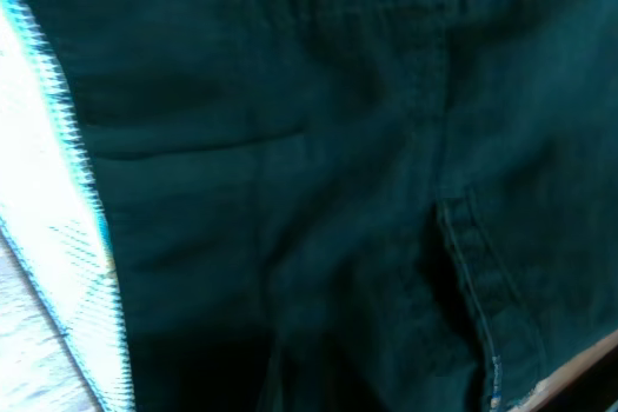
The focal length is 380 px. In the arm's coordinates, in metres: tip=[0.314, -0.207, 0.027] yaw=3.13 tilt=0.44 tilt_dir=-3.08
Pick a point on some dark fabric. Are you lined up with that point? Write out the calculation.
Dark fabric: at (386, 165)
Spot straight below the gripper: (257, 278)
Offset right in the image ≈ 0.051 m
Offset up in the image ≈ 0.031 m
Image right, in the arm's axes = (cos(yaw), sin(yaw)) = (cos(3.13), sin(3.13)) = (-1.000, 0.012)
Image up, in the arm's axes = (-sin(yaw), cos(yaw)) = (-0.012, -1.000)
Move = offset right * image right + offset up * image up = 0.051 * (-1.000, 0.012) + 0.031 * (-0.012, -1.000) = (-0.051, -0.030) m
New position = tip + move = (0.314, -0.207) + (-0.051, -0.030) = (0.263, -0.237) m
Length of the move = sqrt((-0.051)^2 + (-0.030)^2) = 0.059 m
Lined up (within 0.02 m)? 0.059 >= 0.02, so no
